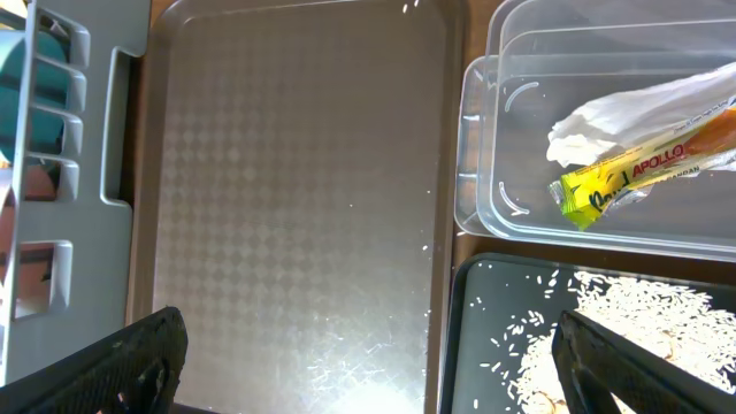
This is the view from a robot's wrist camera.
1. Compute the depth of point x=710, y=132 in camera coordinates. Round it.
Approx. 22 cm
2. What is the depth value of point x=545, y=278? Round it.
Approx. 28 cm
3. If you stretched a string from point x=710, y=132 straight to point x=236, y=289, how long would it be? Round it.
Approx. 37 cm
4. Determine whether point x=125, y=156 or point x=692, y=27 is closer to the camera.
Point x=692, y=27
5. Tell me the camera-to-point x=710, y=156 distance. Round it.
Approx. 21 cm
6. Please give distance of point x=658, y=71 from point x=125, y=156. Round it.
Approx. 47 cm
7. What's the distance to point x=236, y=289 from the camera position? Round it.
Approx. 35 cm
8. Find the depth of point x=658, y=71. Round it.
Approx. 26 cm
